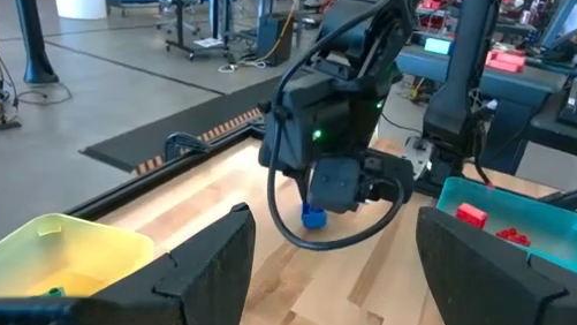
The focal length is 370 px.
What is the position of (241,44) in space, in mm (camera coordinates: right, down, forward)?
(-610, -1542, 4868)

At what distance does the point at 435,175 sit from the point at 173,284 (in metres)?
0.592

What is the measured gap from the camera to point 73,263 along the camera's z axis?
0.390 metres

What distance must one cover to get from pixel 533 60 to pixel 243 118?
2.330m

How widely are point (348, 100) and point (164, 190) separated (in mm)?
326

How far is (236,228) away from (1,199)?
2.276 metres

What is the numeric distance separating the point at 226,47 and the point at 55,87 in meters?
1.989

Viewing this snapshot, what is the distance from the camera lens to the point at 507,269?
66 millimetres

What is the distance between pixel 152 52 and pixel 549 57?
14.459 feet

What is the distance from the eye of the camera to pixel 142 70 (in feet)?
12.825

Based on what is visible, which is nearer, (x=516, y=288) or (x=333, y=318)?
(x=516, y=288)

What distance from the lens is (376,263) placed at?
1.478 ft

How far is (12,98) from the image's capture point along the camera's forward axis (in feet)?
9.405

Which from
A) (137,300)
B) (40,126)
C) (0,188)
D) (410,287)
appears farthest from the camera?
(40,126)

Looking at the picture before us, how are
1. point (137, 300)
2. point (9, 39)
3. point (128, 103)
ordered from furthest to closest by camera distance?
1. point (9, 39)
2. point (128, 103)
3. point (137, 300)

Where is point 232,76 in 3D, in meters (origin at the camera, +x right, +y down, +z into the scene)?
(-0.600, -0.922, 4.018)

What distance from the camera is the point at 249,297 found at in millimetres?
389

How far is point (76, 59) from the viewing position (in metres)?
4.013

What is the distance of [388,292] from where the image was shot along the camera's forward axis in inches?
16.15

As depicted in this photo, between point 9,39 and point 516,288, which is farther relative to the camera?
point 9,39

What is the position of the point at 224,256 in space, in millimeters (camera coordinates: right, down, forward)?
(-13, 19, 77)

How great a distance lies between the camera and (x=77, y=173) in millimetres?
2144

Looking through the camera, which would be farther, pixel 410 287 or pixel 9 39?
pixel 9 39
